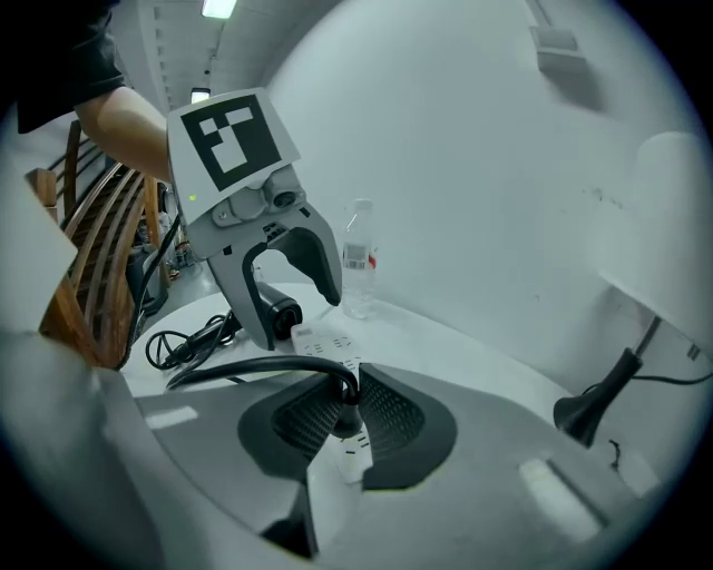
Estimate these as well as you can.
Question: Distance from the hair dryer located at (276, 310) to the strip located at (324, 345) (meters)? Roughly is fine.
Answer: 0.09

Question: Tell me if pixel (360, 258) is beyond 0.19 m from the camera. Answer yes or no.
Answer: Yes

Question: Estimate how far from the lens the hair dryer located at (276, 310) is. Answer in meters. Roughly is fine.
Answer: 0.25

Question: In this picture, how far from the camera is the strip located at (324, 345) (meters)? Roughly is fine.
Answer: 0.23

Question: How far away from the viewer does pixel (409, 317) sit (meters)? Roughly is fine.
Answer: 0.36

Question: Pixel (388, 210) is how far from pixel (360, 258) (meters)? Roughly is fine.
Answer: 0.17

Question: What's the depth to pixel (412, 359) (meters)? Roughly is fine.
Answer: 0.25

